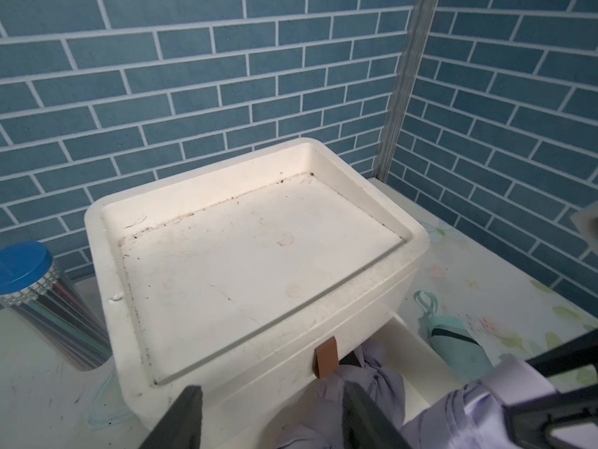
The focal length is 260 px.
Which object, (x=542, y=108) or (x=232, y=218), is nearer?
(x=232, y=218)

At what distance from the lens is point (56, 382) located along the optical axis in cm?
35.4

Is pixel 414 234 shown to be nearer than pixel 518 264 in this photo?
Yes

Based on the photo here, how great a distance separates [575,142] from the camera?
1.682 feet

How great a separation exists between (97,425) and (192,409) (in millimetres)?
404

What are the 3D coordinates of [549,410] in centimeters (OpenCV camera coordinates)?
(12.6, 8.8, 14.3)

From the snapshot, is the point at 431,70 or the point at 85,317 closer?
the point at 85,317

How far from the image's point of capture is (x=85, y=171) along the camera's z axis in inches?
16.92

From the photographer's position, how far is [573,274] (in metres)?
0.562

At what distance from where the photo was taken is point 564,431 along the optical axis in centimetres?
14.2

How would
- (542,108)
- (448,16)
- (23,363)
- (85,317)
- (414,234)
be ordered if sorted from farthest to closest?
(448,16), (542,108), (23,363), (85,317), (414,234)

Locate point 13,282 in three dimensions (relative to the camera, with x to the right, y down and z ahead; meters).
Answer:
(-0.313, 0.058, 0.252)

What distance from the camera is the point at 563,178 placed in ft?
1.767

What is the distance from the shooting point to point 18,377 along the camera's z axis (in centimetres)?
35.3

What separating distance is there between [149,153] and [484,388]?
54.6 cm

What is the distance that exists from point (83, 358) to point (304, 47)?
638 mm

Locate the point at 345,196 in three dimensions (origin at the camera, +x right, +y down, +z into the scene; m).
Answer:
(0.051, -0.029, 0.315)

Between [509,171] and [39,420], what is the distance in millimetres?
919

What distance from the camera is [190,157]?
522 mm

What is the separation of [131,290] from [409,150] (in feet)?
2.482

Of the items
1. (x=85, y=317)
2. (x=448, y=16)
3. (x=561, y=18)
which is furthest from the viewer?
(x=448, y=16)

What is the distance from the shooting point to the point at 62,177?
1.363 ft

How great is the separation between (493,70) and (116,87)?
0.697 meters
